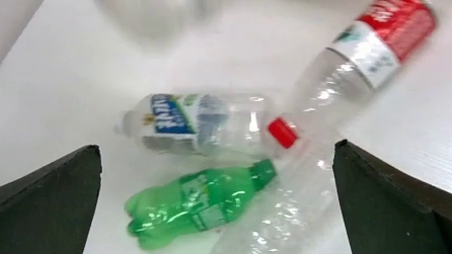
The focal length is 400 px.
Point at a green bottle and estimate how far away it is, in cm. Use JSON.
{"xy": [207, 198], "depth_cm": 38.6}
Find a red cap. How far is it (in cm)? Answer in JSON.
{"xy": [280, 128], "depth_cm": 39.3}
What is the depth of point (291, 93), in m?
0.442
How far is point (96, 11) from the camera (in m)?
0.653
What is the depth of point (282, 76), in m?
0.464
